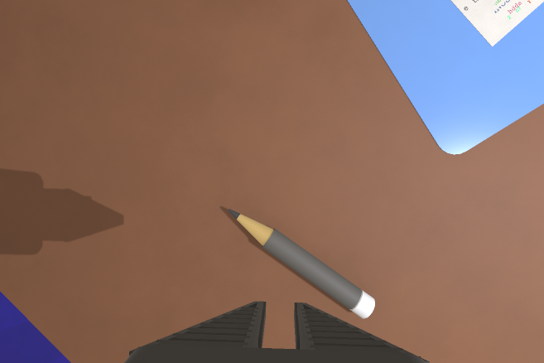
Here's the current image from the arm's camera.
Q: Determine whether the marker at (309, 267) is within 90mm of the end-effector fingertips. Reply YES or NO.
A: NO
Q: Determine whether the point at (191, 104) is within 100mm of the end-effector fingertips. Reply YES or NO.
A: NO
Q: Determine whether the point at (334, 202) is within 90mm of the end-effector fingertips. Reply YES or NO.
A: NO
